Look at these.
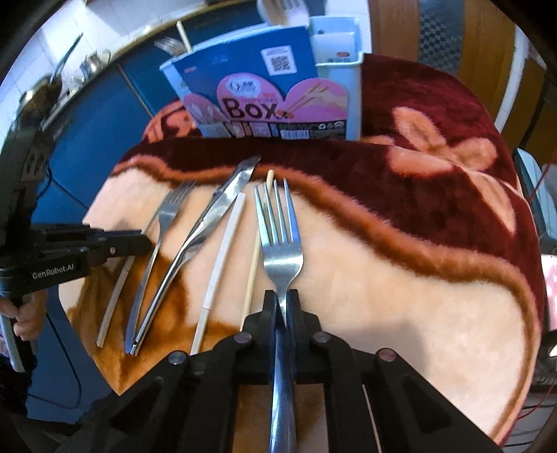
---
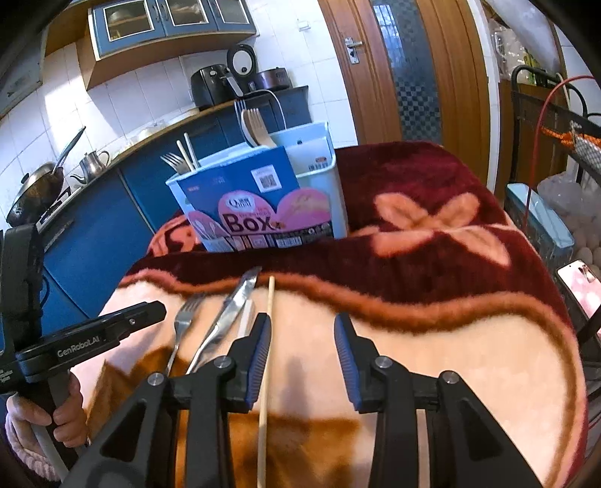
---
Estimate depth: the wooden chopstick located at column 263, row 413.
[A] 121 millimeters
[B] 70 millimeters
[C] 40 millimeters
[A]
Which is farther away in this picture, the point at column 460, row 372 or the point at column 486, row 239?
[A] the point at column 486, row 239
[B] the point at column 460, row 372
[A]
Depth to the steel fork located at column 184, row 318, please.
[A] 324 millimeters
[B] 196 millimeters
[B]
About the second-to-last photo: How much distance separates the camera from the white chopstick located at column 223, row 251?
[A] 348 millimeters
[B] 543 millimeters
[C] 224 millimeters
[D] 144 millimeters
[D]
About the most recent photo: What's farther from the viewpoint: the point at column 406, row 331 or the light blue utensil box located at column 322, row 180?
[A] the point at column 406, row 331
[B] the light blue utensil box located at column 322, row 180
[B]
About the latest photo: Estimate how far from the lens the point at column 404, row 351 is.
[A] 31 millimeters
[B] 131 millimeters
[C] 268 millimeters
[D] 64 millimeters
[B]
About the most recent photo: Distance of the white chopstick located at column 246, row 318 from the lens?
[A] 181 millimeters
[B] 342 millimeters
[A]
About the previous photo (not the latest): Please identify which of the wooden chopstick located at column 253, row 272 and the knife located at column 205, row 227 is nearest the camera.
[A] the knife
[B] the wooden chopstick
[B]
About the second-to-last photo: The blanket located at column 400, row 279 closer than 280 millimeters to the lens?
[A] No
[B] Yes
[B]
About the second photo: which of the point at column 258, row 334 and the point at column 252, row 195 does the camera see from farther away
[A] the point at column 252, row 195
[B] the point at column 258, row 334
[A]
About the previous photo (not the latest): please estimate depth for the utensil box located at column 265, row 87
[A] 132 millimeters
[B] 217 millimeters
[A]
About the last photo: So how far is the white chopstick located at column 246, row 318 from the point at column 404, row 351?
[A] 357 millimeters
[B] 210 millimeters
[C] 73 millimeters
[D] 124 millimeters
[D]
